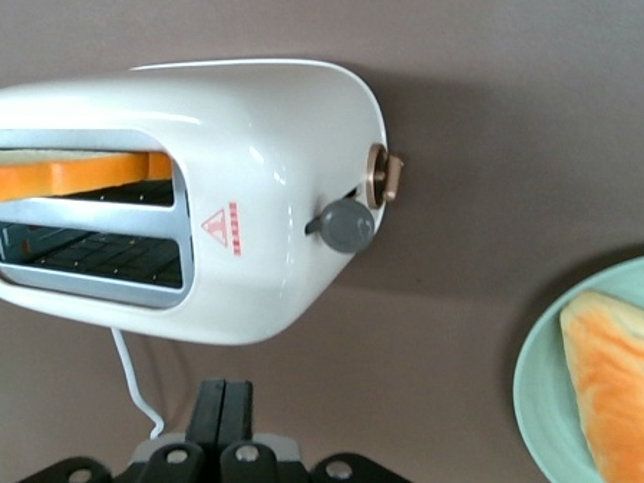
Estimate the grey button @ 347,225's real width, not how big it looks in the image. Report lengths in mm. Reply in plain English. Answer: Edge to edge, the grey button @ 347,225 spans 24 mm.
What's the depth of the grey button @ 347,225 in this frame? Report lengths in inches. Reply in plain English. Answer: The camera sees the grey button @ 347,225 at a depth of 9.3 in.
